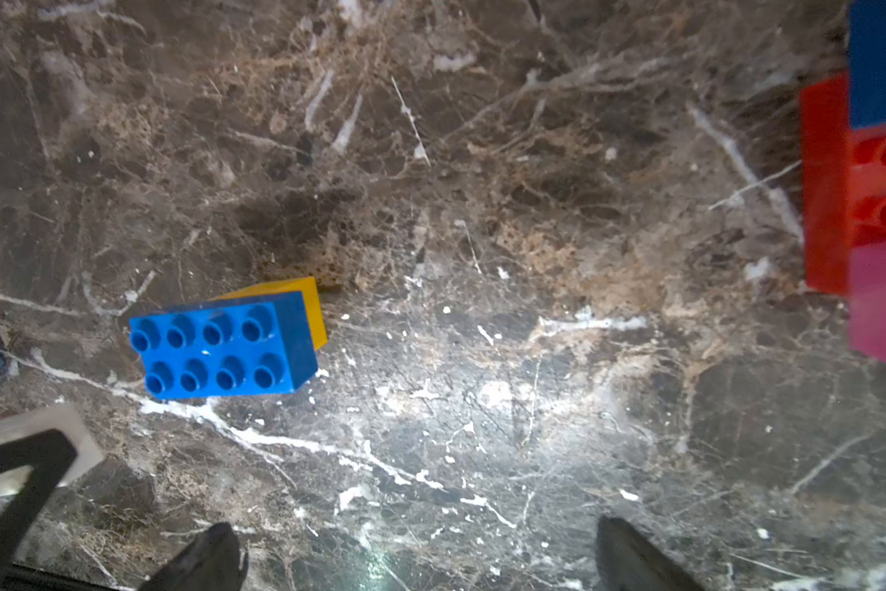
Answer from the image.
Q1. Where does the dark blue brick at pixel (226, 346) sit relative to the end effector, in its frame, along all three axes?
A1. 7.0 cm to the left, 2.3 cm up and 5.4 cm forward to get there.

